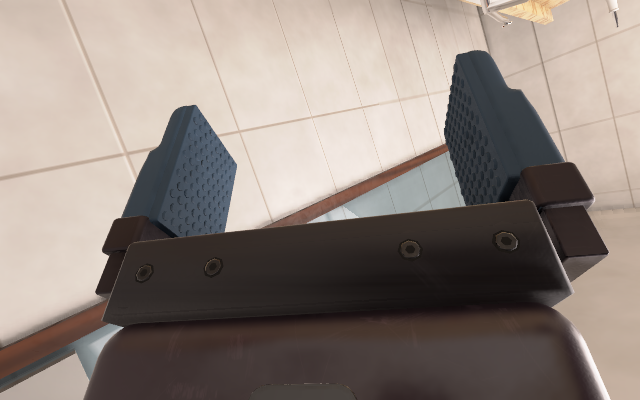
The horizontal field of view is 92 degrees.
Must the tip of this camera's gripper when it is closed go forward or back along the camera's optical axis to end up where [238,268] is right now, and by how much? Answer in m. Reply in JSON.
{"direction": "back", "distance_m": 0.058}

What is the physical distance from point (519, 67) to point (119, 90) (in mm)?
3115

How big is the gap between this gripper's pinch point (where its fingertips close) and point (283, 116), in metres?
1.103

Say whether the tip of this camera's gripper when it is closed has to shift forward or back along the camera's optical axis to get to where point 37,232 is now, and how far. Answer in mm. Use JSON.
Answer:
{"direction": "forward", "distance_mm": 558}

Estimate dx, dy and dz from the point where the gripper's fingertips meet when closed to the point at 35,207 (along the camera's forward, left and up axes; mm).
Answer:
(562, 633, -50)

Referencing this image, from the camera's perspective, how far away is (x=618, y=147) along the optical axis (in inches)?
97.20

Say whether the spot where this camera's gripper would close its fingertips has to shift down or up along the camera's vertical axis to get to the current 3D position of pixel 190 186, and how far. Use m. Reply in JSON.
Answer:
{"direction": "down", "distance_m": 0.028}

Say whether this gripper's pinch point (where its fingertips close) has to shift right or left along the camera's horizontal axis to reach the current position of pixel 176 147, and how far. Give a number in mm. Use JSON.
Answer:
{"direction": "left", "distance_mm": 52}

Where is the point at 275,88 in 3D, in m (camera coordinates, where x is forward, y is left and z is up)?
(1.177, 0.169, 0.422)

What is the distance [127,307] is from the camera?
6.9cm

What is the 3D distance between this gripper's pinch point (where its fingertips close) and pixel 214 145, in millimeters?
48

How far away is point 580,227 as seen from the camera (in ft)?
0.212

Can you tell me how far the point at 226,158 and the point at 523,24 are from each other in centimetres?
338.8

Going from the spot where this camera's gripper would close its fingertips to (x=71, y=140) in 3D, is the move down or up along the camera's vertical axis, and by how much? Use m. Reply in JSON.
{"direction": "up", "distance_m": 0.110}

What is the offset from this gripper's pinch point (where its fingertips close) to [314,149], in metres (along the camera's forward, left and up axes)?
(1.138, 0.025, 0.173)

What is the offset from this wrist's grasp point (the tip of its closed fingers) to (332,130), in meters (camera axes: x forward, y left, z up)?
(1.223, -0.052, 0.269)

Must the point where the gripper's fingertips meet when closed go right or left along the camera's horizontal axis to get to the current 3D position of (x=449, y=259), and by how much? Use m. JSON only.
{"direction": "right", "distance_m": 0.022}

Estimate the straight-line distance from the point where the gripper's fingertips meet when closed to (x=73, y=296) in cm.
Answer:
85.1

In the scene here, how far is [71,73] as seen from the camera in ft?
2.514

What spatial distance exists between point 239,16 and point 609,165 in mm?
3035
